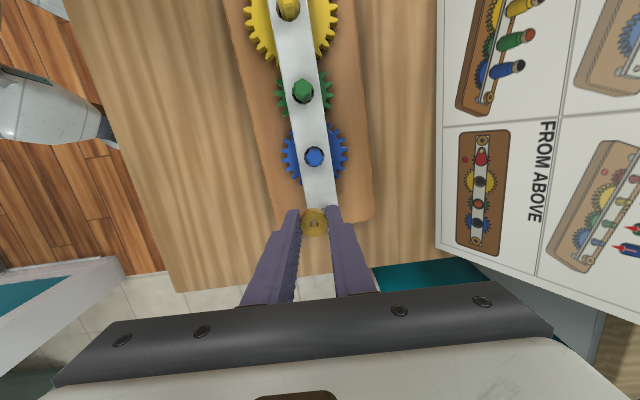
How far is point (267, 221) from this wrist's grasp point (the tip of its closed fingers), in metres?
0.090

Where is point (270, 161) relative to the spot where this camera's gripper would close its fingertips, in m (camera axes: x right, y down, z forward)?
(-0.044, -0.056, 0.022)

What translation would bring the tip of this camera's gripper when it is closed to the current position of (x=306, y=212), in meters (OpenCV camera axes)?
(-0.006, -0.007, -0.011)

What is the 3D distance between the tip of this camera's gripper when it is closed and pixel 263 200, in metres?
0.087

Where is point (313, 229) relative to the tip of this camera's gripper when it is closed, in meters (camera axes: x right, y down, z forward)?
(0.000, 0.008, -0.008)

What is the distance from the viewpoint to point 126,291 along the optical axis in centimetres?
130.6

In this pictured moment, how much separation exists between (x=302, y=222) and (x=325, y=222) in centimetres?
2.0

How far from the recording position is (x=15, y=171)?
1.100 meters

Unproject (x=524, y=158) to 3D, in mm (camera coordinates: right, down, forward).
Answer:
(167, -34, 186)

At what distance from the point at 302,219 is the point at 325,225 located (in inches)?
0.81

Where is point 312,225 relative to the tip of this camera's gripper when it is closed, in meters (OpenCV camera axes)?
(-0.001, 0.005, -0.004)

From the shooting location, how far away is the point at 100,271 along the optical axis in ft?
3.741

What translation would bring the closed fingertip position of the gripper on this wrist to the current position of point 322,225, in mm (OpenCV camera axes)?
(8, 5, -9)

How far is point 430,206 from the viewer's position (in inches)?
10.76

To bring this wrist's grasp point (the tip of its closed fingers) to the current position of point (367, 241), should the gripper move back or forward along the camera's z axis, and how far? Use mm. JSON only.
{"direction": "forward", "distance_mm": 78}

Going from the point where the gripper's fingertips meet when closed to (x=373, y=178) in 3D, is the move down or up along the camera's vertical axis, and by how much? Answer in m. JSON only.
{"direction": "up", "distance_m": 0.042}

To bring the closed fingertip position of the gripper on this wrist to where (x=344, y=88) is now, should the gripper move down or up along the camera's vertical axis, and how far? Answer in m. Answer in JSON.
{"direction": "up", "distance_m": 0.121}

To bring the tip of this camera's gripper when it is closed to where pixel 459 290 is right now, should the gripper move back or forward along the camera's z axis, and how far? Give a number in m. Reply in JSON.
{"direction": "back", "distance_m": 0.136}

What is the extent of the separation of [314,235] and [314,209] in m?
0.023

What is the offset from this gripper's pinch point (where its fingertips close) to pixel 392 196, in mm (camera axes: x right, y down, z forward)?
(91, -22, 61)
